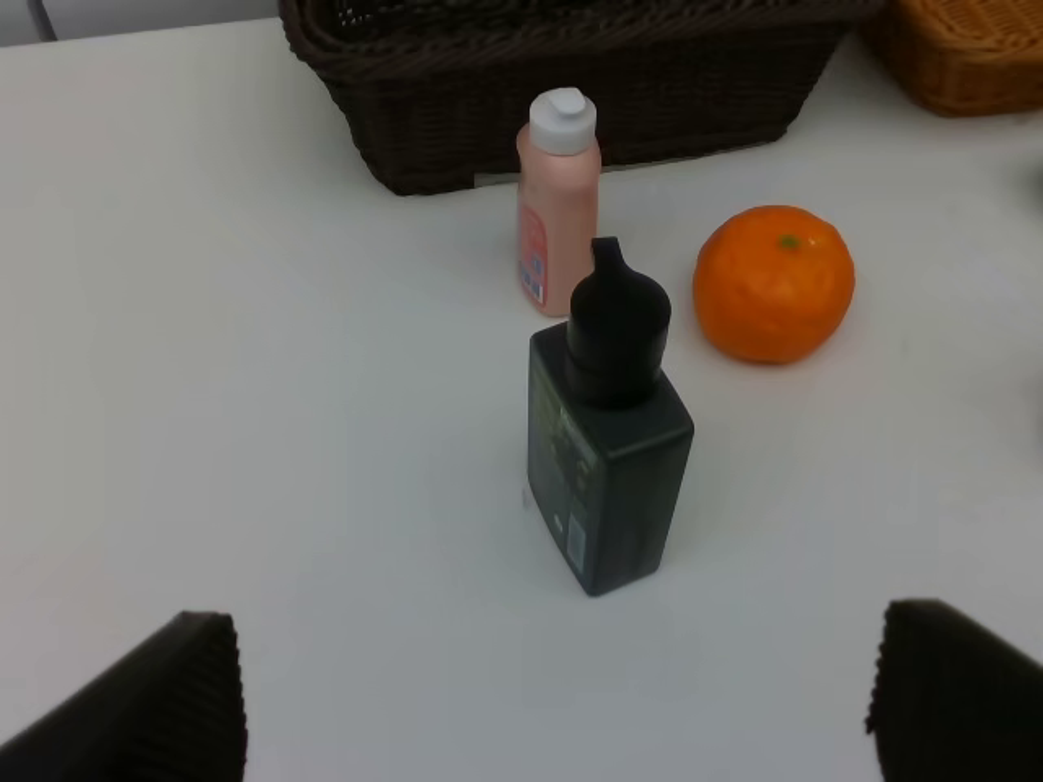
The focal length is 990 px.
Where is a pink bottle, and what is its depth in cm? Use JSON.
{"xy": [554, 199], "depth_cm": 42.2}
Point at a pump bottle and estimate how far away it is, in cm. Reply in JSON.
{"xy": [607, 448], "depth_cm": 30.0}
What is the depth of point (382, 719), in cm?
35.7
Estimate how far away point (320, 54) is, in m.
0.455
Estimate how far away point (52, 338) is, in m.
0.466
